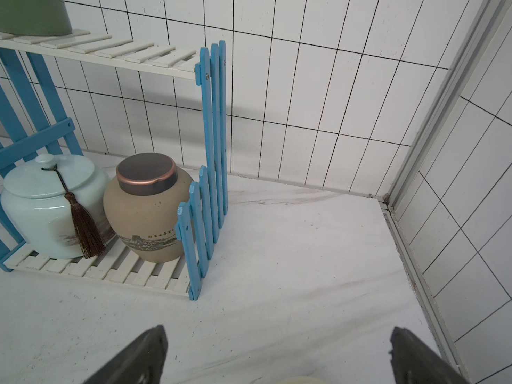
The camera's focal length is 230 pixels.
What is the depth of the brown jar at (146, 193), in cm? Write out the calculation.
Physical span ≈ 14.1 cm
Endpoints: (139, 256), (152, 152)
Span in the image = √((152 - 139)² + (256 - 152)²) = 105 px
Depth = focal length × physical span / span in the image = 230 × 14.1 / 105 = 30.9 cm
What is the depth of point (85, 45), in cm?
28.4
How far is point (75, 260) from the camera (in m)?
0.373
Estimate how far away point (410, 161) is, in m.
0.572
